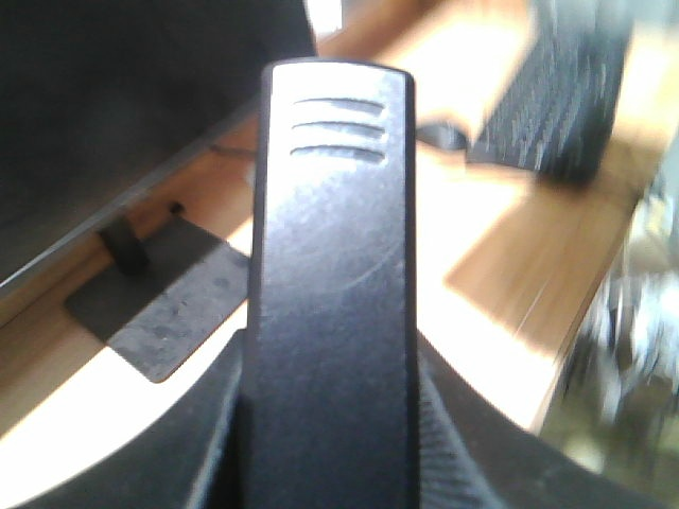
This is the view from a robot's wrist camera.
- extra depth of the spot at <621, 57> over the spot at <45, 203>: 26.8 cm
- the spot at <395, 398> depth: 8.5 cm
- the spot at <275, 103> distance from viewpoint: 10.2 cm
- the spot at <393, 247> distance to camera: 9.2 cm
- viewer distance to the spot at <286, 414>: 8.0 cm
